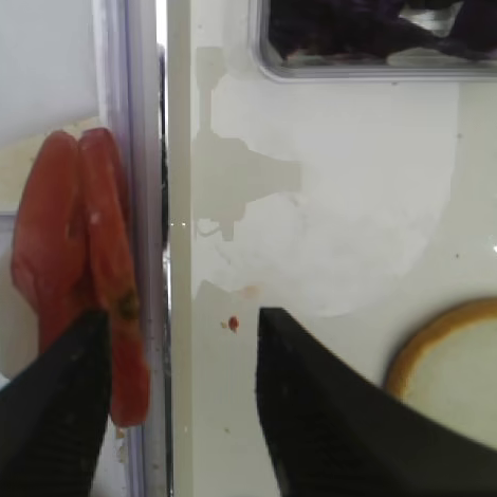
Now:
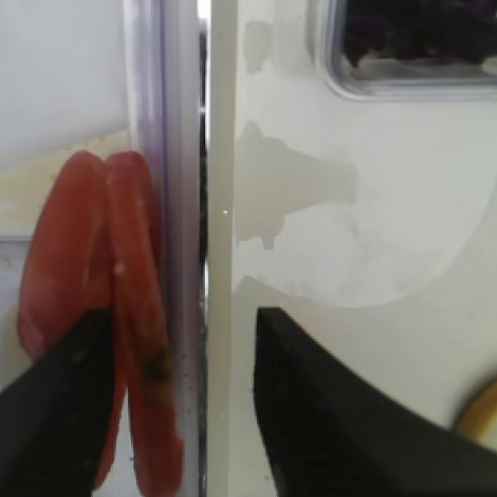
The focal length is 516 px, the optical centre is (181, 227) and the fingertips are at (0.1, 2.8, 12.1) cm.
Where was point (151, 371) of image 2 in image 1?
[121, 309]
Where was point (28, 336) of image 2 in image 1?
[20, 277]
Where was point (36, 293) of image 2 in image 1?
[26, 242]
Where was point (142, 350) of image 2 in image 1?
[113, 289]
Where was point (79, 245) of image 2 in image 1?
[61, 203]
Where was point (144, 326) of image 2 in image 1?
[115, 264]
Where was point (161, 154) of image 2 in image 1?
[127, 140]
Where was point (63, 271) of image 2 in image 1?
[48, 223]
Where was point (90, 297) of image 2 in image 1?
[70, 250]
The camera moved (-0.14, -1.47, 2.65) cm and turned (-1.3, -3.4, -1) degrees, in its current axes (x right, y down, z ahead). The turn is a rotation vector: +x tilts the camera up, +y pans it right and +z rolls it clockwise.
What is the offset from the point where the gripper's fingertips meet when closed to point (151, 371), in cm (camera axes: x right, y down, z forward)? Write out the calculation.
In image 1: (121, 309)
Lens distortion: small
With the camera's turn undone = (121, 309) rotated by (1.3, 3.4, 1) degrees = (151, 296)
Disparity in y = 296 - 371 = -75 px
Pixels from centre = 296 - 227 = 69 px
Depth = (focal length · move down - pixels from centre · move ahead) / disparity = (516 · (-1.47) - 69 · 2.65) / (-75) = (-758.52 - 182.85) / (-75) = -941.37 / (-75) = 12.6 cm
Right of the camera = (x - centre x) · depth / focal length = (151 - 181) · 12.6 / 516 = -0.7 cm
Down from the camera = (y - centre y) · depth / focal length = (371 - 227) · 12.6 / 516 = 3.5 cm
From the fingertips = (right, down, depth) - fingertips = (-0.7, 3.5, 12.6) - (0.1, 2.8, 12.1) = (-0.8, 0.7, 0.5) cm
Between the fingers? yes
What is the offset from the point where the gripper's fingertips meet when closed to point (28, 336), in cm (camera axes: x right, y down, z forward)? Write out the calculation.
In image 1: (20, 277)
Lens distortion: small
With the camera's turn undone = (20, 277) rotated by (1.3, 3.4, 1) degrees = (53, 262)
Disparity in y = 262 - 336 = -74 px
Pixels from centre = 262 - 227 = 35 px
Depth = (focal length · move down - pixels from centre · move ahead) / disparity = (516 · (-1.47) - 35 · 2.65) / (-74) = (-758.52 - 92.75) / (-74) = -851.27 / (-74) = 11.5 cm
Right of the camera = (x - centre x) · depth / focal length = (28 - 181) · 11.5 / 516 = -3.4 cm
Down from the camera = (y - centre y) · depth / focal length = (336 - 227) · 11.5 / 516 = 2.4 cm
From the fingertips = (right, down, depth) - fingertips = (-3.4, 2.4, 11.5) - (0.1, 2.8, 12.1) = (-3.5, -0.4, -0.6) cm
Between the fingers? maybe
